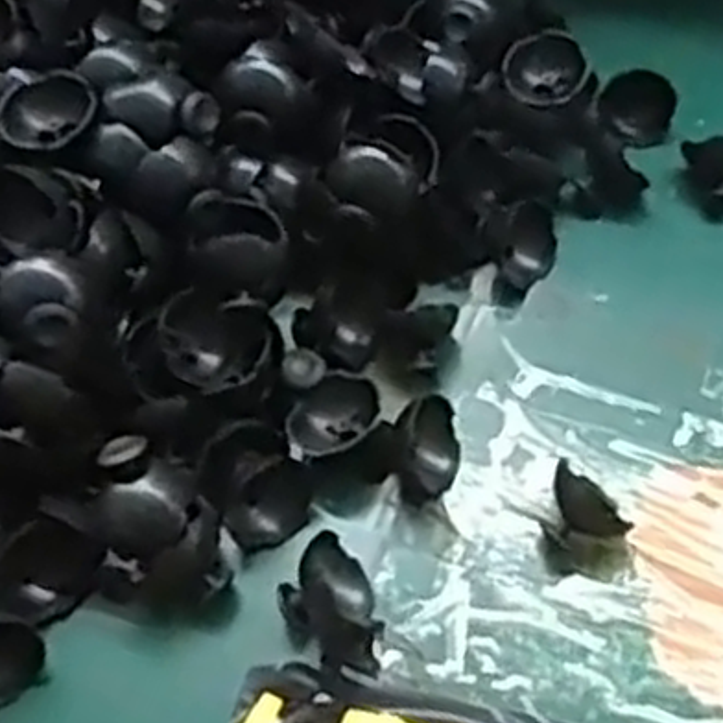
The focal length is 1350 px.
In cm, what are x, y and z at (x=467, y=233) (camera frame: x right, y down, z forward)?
(3.3, -4.0, 42.2)

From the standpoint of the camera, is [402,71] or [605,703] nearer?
[605,703]

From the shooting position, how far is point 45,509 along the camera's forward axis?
366mm

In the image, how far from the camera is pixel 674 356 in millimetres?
406

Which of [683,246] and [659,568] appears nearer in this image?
[659,568]

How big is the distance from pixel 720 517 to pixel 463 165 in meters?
0.14

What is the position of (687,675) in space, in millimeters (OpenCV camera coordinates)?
(86, 83, 356)

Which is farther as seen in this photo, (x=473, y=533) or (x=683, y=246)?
(x=683, y=246)

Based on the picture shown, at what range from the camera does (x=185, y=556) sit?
1.189 ft

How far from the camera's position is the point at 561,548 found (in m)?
0.38

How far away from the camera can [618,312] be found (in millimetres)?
417

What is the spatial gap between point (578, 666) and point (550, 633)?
0.01 meters

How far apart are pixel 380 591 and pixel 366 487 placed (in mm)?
36

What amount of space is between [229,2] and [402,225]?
0.09 meters

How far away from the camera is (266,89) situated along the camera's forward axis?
404mm

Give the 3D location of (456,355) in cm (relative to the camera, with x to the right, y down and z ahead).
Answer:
(2.9, -0.2, 41.1)

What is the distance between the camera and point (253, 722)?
345mm

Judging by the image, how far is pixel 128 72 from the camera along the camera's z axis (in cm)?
40.1

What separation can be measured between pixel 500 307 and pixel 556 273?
0.02 m

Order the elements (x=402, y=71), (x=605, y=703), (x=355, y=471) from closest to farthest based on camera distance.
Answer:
(x=605, y=703) → (x=355, y=471) → (x=402, y=71)

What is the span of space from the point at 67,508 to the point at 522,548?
0.12 m

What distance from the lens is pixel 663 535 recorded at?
375mm

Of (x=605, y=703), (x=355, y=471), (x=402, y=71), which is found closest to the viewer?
(x=605, y=703)
